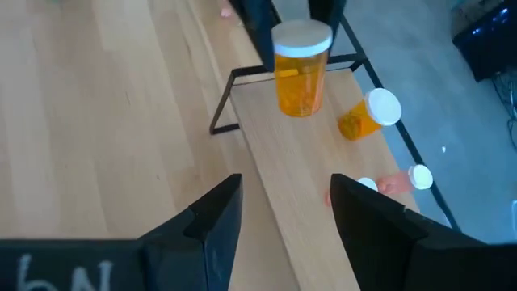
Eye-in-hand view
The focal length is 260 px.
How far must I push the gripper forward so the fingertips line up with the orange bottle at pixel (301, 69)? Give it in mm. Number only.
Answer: 102
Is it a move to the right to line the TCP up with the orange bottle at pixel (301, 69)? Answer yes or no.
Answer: yes
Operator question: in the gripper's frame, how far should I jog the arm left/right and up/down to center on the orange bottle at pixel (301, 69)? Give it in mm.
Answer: right by 22 / up by 41
